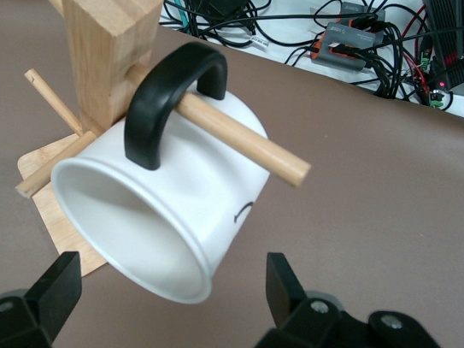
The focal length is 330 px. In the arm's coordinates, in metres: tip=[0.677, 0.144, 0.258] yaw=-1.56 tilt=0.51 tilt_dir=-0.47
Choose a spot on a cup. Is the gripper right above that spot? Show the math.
Cup: pixel (188, 236)
Spot straight below the gripper: (165, 271)
Error right in the picture ≈ -0.002 m
Error up in the picture ≈ 0.013 m
Picture right, in the arm's axes = (cos(yaw), sin(yaw)) = (cos(-1.56), sin(-1.56)) = (0.011, -1.000)
Picture up, in the arm's axes = (-sin(yaw), cos(yaw)) = (1.000, 0.011)
Move = error right * picture right + error up * picture up = -0.002 * (0.011, -1.000) + 0.013 * (1.000, 0.011) = (0.013, 0.002) m
Goal = tip + move = (0.677, 0.144) + (0.013, 0.002) = (0.690, 0.146) m
Length of the move = sqrt(0.013^2 + 0.002^2) = 0.013 m
Lined up (within 0.02 m)? 0.013 < 0.02, so yes
